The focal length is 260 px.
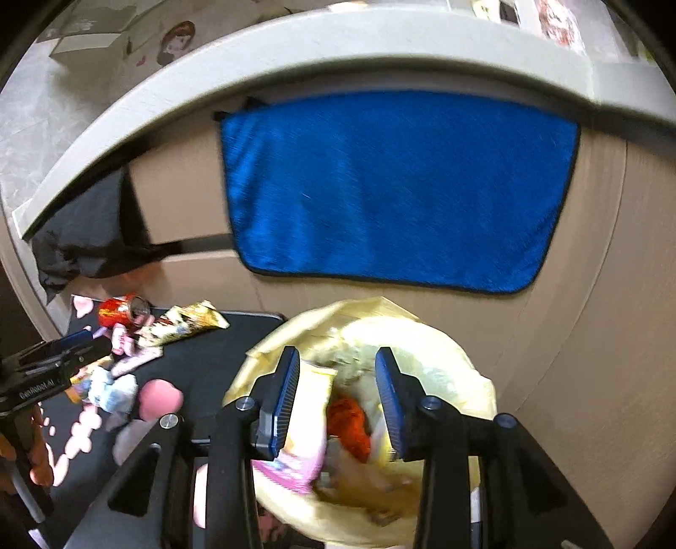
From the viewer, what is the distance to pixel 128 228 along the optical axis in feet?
0.863

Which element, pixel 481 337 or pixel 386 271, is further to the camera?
pixel 481 337

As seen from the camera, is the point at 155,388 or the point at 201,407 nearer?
the point at 201,407

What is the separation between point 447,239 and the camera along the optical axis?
243 mm

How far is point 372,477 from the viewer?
16.0cm

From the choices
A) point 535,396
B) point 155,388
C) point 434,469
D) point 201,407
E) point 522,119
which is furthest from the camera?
point 535,396

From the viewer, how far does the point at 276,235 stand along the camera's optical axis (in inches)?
10.50

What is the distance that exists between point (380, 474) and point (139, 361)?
340 mm

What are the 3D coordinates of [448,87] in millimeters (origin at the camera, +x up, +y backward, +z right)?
(177, -165, 99)

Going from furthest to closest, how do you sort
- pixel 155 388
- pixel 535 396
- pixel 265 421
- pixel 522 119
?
pixel 535 396
pixel 155 388
pixel 522 119
pixel 265 421

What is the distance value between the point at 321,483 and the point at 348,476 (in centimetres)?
2.2

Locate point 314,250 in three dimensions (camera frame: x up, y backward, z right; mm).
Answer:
(38, -273, -23)

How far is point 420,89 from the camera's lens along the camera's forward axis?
0.169m

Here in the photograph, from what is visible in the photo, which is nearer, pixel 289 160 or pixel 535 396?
pixel 289 160

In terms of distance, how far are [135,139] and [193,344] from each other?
0.947ft

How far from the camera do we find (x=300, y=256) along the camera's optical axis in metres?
0.279

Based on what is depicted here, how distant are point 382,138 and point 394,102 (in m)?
0.036

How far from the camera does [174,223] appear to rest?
0.282 m

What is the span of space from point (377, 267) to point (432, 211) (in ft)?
0.274

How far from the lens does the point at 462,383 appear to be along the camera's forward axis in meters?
0.214

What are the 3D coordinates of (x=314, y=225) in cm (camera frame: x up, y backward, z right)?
(6.1, -25.5, -2.2)

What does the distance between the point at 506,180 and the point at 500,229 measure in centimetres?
5.3

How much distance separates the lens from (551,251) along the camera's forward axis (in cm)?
22.9
